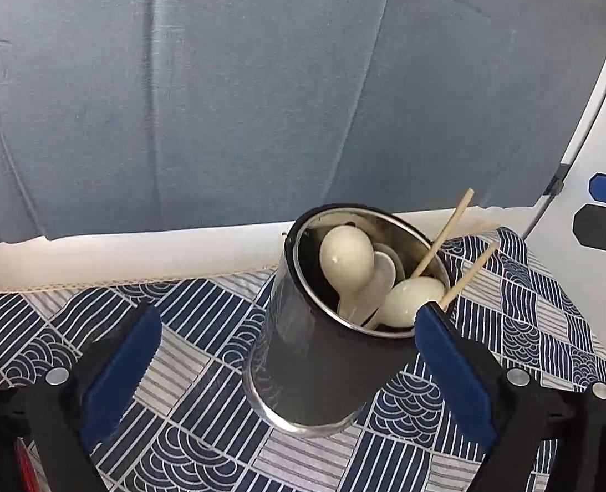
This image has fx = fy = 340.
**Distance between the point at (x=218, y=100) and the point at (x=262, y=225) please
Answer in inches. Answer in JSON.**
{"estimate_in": 6.9}

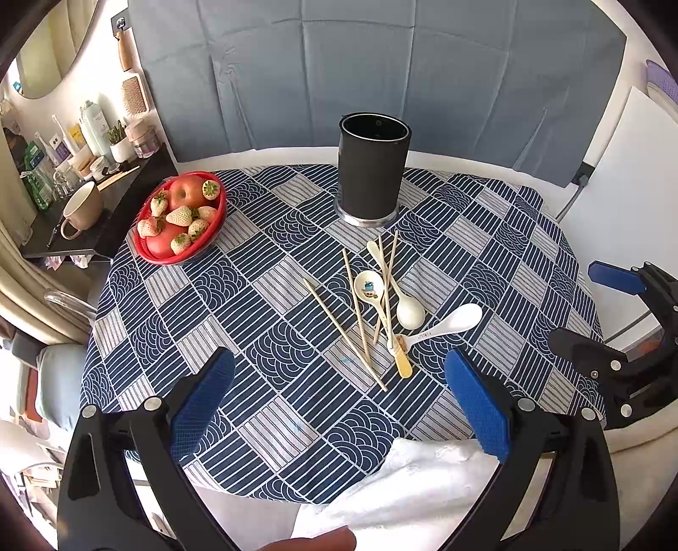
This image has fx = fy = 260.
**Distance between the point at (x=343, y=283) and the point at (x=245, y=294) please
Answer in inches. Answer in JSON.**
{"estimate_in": 5.7}

